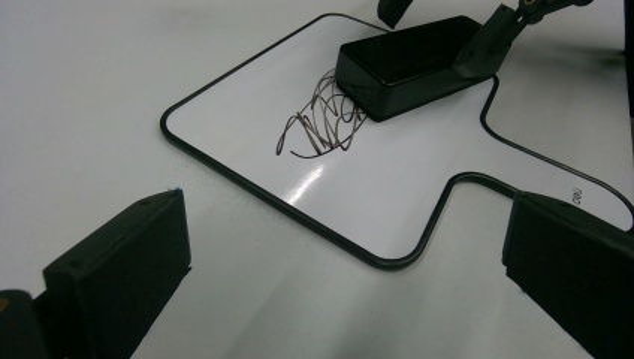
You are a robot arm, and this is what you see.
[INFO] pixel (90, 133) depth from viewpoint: 184 mm
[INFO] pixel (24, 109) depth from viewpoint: 192 mm
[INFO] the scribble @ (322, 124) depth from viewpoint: 202 mm
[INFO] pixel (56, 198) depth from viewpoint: 157 mm
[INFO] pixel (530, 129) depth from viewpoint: 221 mm
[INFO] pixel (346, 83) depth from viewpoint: 212 mm
